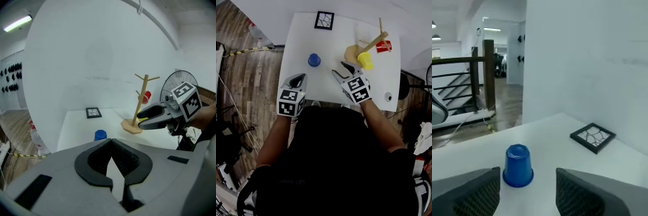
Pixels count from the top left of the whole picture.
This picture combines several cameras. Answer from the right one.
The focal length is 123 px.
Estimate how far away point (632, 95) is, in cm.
34.1
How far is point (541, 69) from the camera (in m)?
0.714
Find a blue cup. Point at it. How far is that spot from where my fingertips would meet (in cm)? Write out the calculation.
Where the fingertips would meet: pixel (520, 167), depth ≈ 10.7 cm
Blue cup: pixel (518, 166), depth ≈ 23.7 cm
Forward = object depth − fingertip depth = 23.7 − 10.7 = 13.0 cm
Right of the fingertips ≈ -1.4 cm
Down from the fingertips ≈ 6.2 cm
Distance = √(forward² + right² + down²) = √(13.0² + (-1.4)² + 6.2²) = 14.5 cm
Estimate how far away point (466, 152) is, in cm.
33.7
